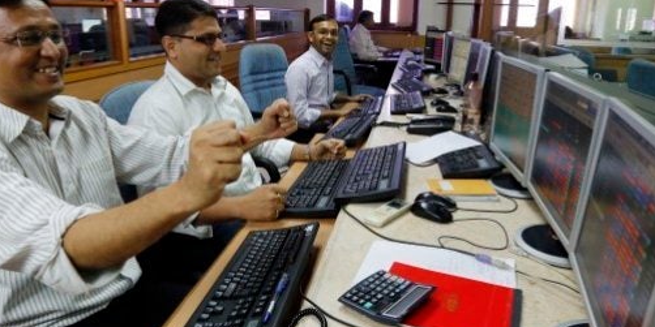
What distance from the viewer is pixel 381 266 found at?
39.9 inches

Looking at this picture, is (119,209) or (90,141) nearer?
(119,209)

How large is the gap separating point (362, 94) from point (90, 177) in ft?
11.2

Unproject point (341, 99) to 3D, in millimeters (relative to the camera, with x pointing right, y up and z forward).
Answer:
(104, 500, 3845)

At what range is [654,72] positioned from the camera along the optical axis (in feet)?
8.51

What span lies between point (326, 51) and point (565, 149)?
259cm

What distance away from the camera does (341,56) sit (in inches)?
186

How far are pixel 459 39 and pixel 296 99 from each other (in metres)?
1.35

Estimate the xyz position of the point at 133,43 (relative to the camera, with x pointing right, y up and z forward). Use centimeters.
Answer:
(-120, 74, 297)

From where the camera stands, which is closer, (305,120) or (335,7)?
(305,120)

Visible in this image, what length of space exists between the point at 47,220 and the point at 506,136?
4.21ft

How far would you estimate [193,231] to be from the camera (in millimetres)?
1540

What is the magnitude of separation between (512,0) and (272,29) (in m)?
2.81

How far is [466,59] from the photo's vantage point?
331 centimetres

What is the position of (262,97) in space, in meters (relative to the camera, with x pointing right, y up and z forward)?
(-0.40, 0.42, 3.05)

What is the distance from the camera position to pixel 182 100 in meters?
1.75

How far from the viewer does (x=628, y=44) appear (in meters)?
3.74

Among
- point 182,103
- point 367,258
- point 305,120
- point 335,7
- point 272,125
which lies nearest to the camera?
point 367,258

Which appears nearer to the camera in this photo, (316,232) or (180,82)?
(316,232)

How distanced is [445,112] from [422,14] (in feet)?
17.5

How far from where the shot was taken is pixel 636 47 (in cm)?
354

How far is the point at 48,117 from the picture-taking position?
113 cm

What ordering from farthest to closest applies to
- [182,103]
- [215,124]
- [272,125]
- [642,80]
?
[642,80] > [182,103] > [272,125] > [215,124]
